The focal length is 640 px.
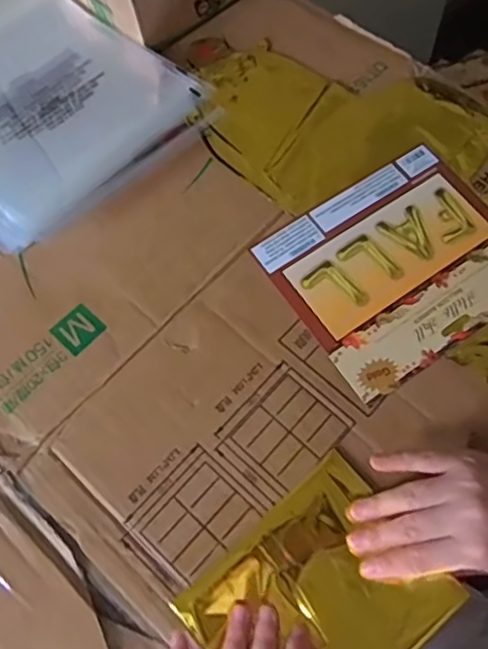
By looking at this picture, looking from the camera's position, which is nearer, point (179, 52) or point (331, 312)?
point (331, 312)

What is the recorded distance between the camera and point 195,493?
463mm

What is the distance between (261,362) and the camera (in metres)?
0.495

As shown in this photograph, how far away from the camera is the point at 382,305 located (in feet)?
1.654

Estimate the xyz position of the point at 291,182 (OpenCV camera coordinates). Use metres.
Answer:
(0.042, -0.126, 0.555)

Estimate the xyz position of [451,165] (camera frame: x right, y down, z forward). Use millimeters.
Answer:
(186, -143, 557)

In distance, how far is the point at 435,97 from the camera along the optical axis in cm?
59.6

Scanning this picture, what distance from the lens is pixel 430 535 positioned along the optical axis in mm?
409

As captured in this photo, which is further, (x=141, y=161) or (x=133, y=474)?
(x=141, y=161)

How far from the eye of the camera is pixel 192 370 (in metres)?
0.495

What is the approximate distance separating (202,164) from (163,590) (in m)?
0.349

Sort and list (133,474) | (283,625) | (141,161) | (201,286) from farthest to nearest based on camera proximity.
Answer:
1. (141,161)
2. (201,286)
3. (133,474)
4. (283,625)

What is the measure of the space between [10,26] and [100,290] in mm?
328

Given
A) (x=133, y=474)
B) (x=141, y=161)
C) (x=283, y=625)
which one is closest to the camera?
(x=283, y=625)

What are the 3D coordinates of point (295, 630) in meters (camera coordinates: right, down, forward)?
(0.033, 0.196, 0.417)

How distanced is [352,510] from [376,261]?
200 millimetres

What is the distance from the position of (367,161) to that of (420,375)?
0.206 meters

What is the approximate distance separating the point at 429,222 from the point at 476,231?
0.040 meters

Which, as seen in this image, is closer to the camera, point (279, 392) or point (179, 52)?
point (279, 392)

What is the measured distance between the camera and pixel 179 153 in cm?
57.6

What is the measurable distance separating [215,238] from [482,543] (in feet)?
1.007

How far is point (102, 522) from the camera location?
1.498 ft

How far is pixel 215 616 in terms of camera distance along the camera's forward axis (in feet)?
1.443
